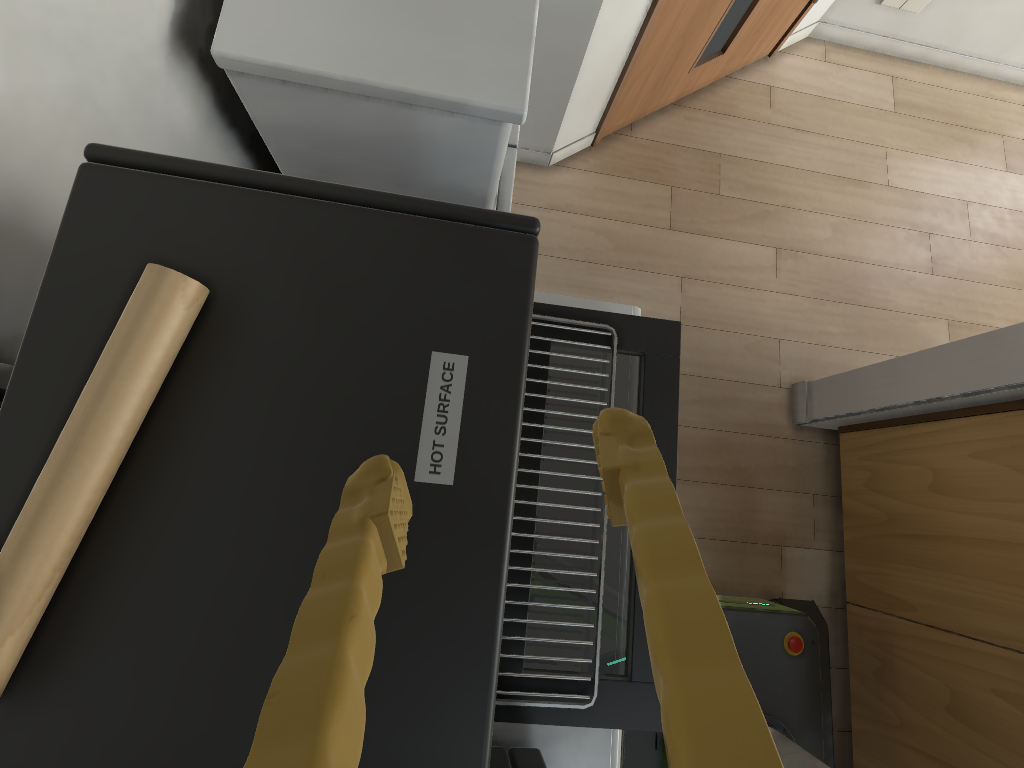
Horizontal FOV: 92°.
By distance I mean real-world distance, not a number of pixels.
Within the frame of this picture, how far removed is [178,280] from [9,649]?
0.553 ft

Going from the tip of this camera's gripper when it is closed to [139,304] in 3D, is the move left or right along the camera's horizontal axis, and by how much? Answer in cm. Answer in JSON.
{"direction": "left", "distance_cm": 16.9}

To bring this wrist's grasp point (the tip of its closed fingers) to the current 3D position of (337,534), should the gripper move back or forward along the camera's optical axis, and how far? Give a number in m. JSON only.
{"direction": "back", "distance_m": 0.040}

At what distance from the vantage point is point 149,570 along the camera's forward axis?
0.23m

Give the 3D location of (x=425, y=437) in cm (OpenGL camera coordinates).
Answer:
(-4.6, -2.8, -26.2)

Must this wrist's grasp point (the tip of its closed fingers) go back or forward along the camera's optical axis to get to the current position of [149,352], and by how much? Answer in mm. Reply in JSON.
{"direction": "forward", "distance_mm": 59}

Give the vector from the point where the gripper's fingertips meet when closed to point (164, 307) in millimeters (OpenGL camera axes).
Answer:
(-159, 65, -63)

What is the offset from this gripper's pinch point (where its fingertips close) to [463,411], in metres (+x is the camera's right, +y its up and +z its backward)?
(-0.022, 0.014, -0.097)

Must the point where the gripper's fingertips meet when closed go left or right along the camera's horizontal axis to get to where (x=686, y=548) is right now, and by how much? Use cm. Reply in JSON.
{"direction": "right", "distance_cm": 3.7}

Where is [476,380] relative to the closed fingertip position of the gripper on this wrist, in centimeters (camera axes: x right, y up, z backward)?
(-1.6, 3.1, -10.1)

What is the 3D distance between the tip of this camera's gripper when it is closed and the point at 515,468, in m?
0.10

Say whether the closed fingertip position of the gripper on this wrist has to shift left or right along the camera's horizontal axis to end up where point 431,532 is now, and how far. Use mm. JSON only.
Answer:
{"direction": "left", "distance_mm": 37}

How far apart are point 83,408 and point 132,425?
0.063 ft

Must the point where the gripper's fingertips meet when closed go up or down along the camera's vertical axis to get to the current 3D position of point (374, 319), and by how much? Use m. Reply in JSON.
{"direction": "up", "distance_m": 0.064}

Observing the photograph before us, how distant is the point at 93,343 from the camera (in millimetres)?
248

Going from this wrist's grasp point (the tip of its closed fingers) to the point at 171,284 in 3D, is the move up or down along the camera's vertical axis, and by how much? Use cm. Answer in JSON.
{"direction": "up", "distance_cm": 7.6}

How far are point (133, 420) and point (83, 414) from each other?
1.8 cm

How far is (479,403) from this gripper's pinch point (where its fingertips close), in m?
0.10

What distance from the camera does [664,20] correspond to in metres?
1.18

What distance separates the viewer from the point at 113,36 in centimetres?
44.2
